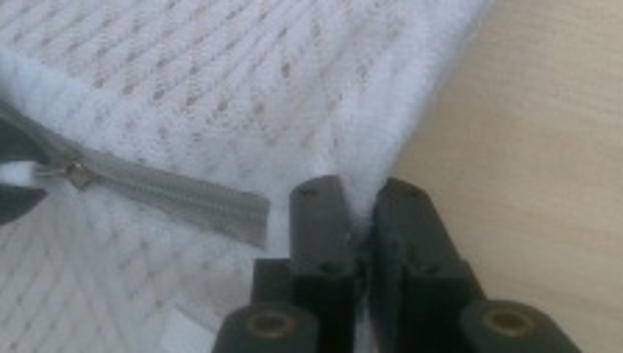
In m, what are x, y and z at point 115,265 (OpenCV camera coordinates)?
(-0.054, 0.025, 0.165)

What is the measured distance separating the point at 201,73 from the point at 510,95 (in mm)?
80

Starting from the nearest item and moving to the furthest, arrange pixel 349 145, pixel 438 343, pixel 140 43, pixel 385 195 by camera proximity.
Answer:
1. pixel 438 343
2. pixel 385 195
3. pixel 349 145
4. pixel 140 43

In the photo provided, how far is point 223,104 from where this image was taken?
157mm

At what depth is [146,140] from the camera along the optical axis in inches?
6.13

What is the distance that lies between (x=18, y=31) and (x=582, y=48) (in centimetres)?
14.8

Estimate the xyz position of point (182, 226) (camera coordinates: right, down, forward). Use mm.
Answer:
(-35, 13, 161)

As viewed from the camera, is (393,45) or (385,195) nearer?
(385,195)

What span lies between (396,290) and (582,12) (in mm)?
106

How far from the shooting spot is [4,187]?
13.6 cm

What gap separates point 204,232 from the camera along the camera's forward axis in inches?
6.28

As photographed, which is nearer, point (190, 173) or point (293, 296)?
point (293, 296)

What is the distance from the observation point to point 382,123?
13.4cm

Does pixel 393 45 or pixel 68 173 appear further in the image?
pixel 68 173

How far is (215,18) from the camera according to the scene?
0.534ft

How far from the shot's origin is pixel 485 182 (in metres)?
0.156

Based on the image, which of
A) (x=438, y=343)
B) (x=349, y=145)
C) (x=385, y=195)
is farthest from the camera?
(x=349, y=145)

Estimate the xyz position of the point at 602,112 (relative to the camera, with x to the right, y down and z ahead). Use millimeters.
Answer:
(72, -16, 151)

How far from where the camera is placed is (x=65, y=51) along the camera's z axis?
162mm

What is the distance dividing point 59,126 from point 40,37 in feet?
0.085

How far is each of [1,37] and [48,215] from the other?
0.166 ft

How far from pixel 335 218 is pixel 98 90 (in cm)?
9.3

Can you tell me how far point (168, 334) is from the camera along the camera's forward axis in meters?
0.164
